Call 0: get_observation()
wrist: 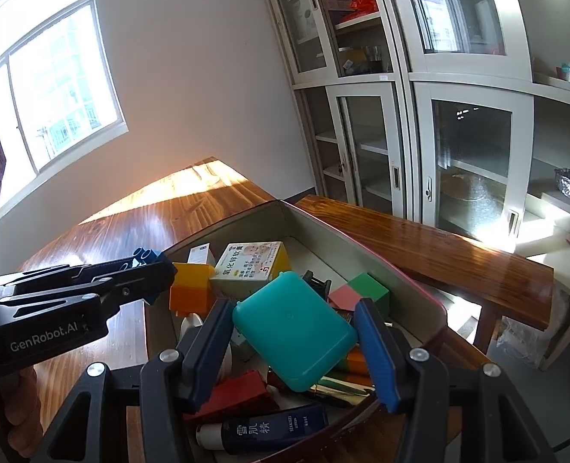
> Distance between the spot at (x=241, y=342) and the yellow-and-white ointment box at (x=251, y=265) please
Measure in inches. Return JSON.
{"estimate_in": 2.4}
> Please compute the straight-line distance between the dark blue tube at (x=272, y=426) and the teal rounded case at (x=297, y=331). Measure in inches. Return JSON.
{"estimate_in": 3.2}
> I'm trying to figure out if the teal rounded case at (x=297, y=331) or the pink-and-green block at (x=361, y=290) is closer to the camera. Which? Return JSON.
{"estimate": "teal rounded case"}
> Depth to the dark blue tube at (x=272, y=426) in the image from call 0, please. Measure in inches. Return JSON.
{"estimate_in": 5.1}
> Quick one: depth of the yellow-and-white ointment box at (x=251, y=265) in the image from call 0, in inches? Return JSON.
{"estimate_in": 7.6}
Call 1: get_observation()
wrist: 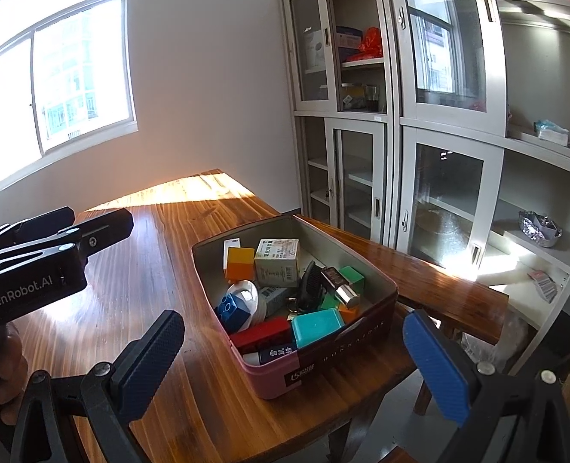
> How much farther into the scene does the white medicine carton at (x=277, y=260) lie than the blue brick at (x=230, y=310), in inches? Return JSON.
{"estimate_in": 1.7}
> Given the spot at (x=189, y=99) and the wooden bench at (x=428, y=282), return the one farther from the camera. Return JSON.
{"estimate": "spot at (x=189, y=99)"}
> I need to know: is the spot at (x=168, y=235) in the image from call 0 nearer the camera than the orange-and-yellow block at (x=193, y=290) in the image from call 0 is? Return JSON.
{"estimate": false}
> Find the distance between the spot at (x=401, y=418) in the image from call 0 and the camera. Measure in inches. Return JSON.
{"estimate_in": 5.1}
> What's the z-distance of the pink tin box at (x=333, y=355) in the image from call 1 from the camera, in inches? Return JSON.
{"estimate_in": 9.0}
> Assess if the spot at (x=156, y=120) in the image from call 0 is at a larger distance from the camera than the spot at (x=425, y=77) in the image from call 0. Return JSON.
{"estimate": true}
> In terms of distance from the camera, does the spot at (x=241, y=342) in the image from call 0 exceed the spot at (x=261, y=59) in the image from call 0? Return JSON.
{"estimate": false}
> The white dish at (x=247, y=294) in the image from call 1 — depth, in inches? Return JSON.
{"estimate_in": 11.3}
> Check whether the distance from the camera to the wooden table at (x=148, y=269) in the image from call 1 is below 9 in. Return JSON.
{"estimate": false}
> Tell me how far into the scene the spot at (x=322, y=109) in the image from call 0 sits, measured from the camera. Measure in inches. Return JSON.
{"estimate_in": 59.0}
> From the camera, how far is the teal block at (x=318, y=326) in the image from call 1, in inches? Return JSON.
{"estimate_in": 9.5}
